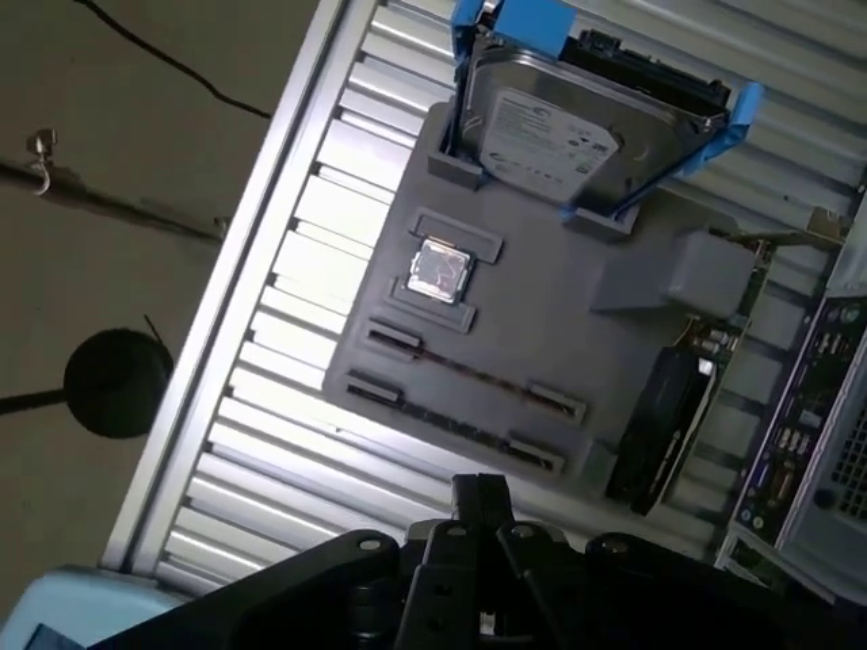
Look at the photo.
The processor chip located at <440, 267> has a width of 3.6 centimeters.
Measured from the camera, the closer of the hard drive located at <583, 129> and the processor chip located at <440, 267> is the hard drive.
